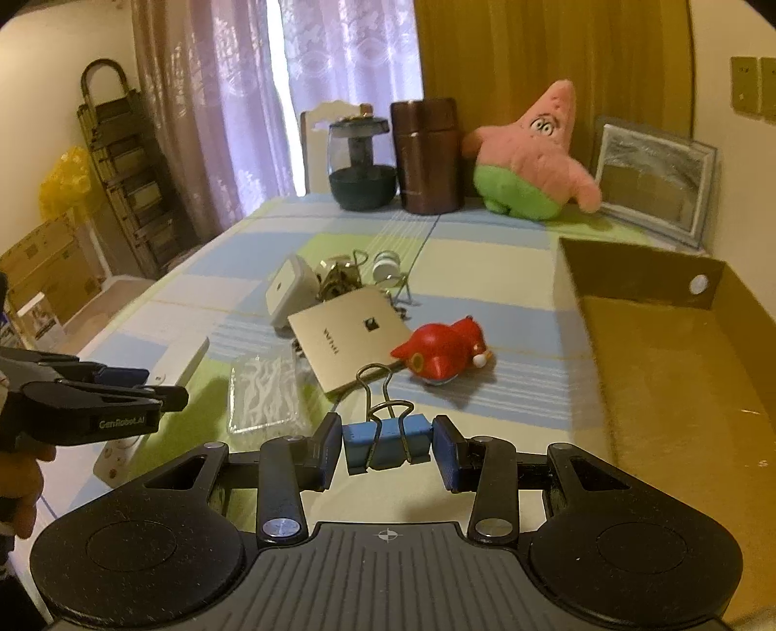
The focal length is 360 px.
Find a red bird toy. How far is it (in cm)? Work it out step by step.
Position in the image: (437, 351)
Opposite edges: (428, 324), (452, 379)
Size in the image = sqrt((452 - 428)^2 + (379 - 324)^2) = 60 px
Real size: about 4.4 cm
Depth = focal length * real size / size in the image = 360 * 4.4 / 60 = 26.4 cm
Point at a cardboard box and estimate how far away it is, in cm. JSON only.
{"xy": [680, 408], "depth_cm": 20.9}
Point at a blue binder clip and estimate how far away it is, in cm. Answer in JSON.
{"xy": [376, 443], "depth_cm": 13.0}
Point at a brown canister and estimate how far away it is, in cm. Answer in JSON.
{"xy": [427, 141], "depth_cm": 50.0}
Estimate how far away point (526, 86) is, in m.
0.468
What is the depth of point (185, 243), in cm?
204.8
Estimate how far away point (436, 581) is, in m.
0.045
